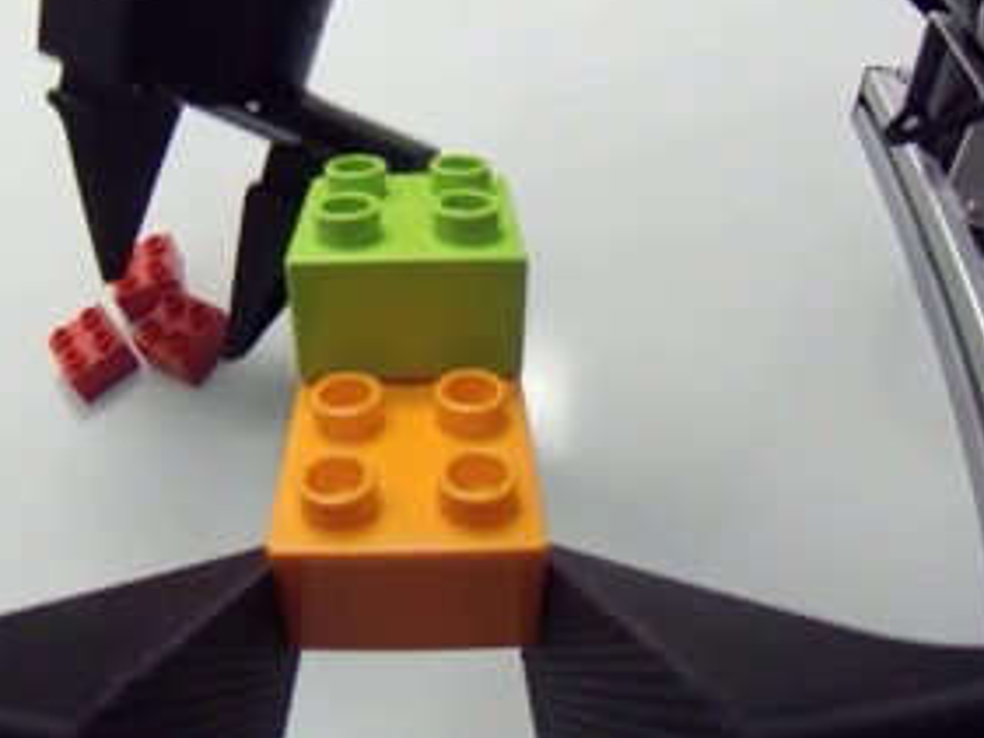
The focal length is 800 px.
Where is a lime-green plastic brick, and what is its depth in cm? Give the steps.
Location: (407, 260)
Edges: (288, 267), (527, 267)
Size in pixels = 527 - 288 = 239 px
Physical size ≈ 3.1 cm
Distance = focal length * physical size / size in pixels = 800 * 3.1 / 239 = 10.4 cm
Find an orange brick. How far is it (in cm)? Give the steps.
Location: (407, 515)
Edges: (273, 515), (539, 507)
Size in pixels = sqrt((539 - 273)^2 + (515 - 507)^2) = 266 px
Physical size ≈ 3.1 cm
Distance = focal length * physical size / size in pixels = 800 * 3.1 / 266 = 9.3 cm
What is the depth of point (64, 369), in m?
0.33
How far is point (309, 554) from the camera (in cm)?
8.5
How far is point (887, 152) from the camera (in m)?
0.34
